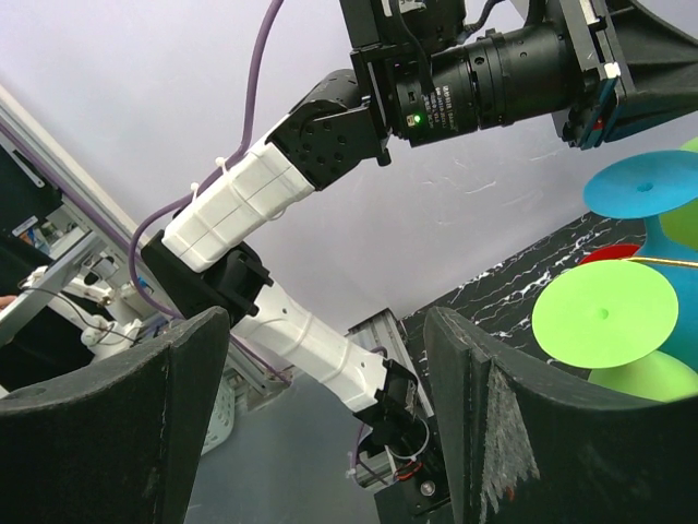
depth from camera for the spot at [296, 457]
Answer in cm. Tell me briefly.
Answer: The distance between the lens and the spot at [296, 457] is 72 cm.
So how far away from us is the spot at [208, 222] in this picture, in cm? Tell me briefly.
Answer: In this image, the depth of the spot at [208, 222] is roughly 39 cm.
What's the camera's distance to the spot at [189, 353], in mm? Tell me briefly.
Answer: The z-distance from the camera to the spot at [189, 353] is 108 mm.
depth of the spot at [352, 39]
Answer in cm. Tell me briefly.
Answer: From the lens, the spot at [352, 39] is about 27 cm away.
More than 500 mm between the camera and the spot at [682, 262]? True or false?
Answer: false
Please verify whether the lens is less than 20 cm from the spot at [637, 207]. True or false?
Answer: false
